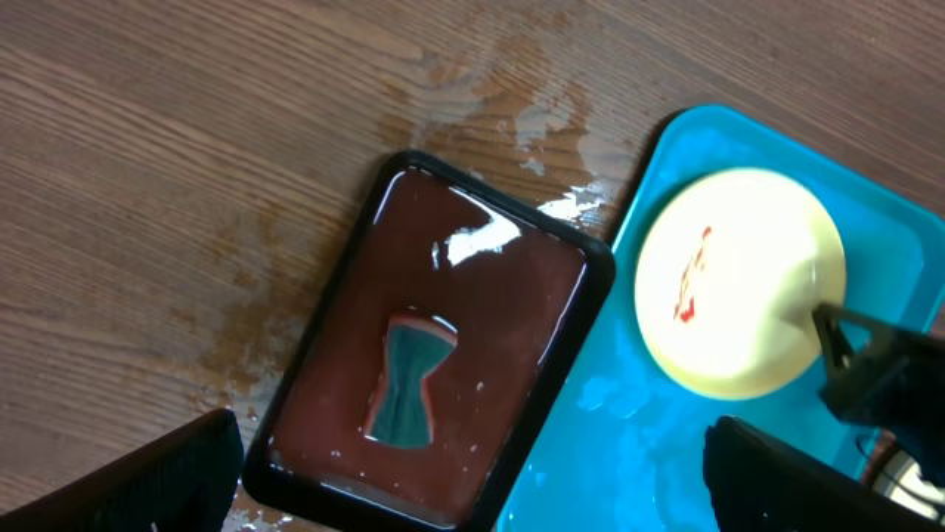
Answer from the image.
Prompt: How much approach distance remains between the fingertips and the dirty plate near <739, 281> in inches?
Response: Approx. 11.4 inches

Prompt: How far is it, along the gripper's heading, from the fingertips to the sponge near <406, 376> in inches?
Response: Approx. 8.9 inches

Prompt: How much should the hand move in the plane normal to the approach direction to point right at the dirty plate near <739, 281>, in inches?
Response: 8.8 inches right, then 4.6 inches down

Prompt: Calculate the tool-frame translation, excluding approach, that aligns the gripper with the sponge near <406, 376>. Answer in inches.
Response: 2.1 inches left, then 6.6 inches down

